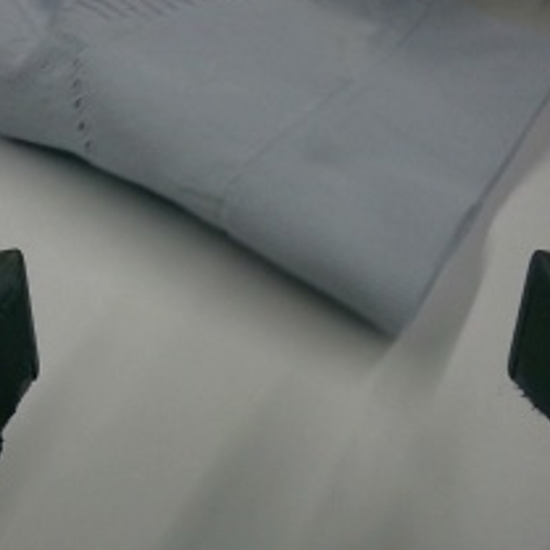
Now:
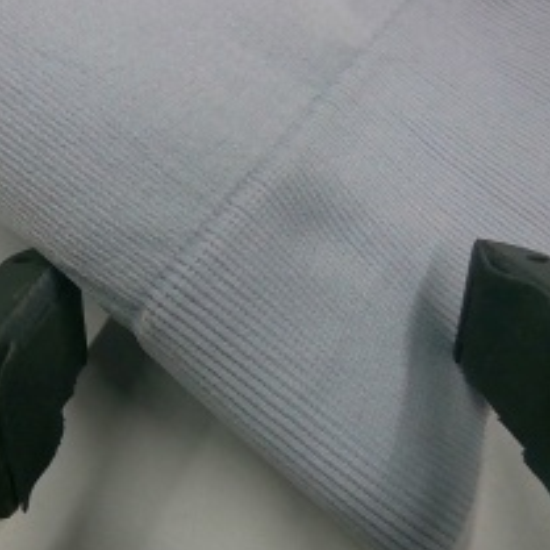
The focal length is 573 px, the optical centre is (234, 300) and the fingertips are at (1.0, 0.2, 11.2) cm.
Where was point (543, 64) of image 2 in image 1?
[472, 92]
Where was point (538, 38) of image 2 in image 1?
[468, 79]
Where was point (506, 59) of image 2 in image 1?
[448, 90]
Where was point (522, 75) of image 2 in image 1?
[458, 97]
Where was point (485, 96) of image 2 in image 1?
[433, 108]
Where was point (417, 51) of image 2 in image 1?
[388, 84]
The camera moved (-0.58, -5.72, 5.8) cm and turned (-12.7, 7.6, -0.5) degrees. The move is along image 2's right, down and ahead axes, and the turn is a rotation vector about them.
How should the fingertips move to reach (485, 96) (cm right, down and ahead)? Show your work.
Match in image 1: (433, 108)
Lens distortion: small
Corrected for the turn = (433, 108) rotated by (12.7, -7.6, 0.5) degrees = (369, -35)
Disparity in y = -35 − 96 = -131 px
Pixels from centre = -35 − 300 = -335 px
Depth = (focal length × move down − pixels from centre × move ahead) ÷ disparity = (573 × (-5.72) − (-335) × 5.8) ÷ (-131) = (-3277.56 − (-1943)) ÷ (-131) = -1334.56 ÷ (-131) = 10.2 cm
Right of the camera = (x − centre x) × depth ÷ focal length = (485 − 234) × 10.2 ÷ 573 = 4.5 cm
Down from the camera = (y − centre y) × depth ÷ focal length = (96 − 300) × 10.2 ÷ 573 = -3.6 cm
Offset = (right, down, depth) − fingertips = (4.5, -3.6, 10.2) − (1.0, 0.2, 11.2) = (3.5, -3.8, -1.0) cm
Between the fingers? no
